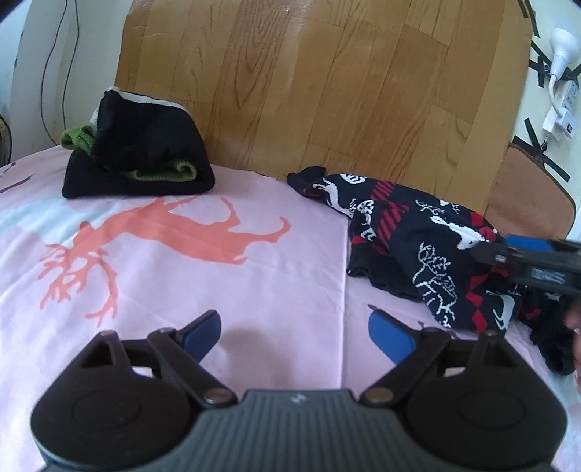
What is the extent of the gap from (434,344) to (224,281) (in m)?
0.148

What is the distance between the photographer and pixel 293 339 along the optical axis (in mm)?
161

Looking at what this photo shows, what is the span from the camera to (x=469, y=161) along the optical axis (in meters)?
0.390

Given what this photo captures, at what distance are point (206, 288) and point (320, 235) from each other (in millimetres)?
152

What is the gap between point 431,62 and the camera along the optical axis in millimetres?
330

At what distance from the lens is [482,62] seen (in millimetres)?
307

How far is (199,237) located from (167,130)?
0.162 meters

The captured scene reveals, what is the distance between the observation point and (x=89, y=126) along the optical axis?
10.02 inches

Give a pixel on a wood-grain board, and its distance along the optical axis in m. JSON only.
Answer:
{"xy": [310, 90], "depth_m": 0.383}

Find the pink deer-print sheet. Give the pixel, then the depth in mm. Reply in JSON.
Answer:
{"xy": [181, 273], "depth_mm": 184}

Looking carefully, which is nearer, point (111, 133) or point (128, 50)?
point (111, 133)

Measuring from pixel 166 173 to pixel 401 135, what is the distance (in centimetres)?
35.3

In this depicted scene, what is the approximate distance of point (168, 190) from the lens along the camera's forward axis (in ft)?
0.914

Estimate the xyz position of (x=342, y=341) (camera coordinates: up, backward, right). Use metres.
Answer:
(-0.070, -0.169, 0.034)

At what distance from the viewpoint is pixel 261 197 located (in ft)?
1.137

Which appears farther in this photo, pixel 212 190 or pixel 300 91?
pixel 300 91

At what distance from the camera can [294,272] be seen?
0.734ft

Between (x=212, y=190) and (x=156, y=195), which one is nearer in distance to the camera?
(x=156, y=195)

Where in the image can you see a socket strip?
(563,97)

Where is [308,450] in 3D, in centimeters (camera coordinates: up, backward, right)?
(-4.1, -4.0, 0.3)
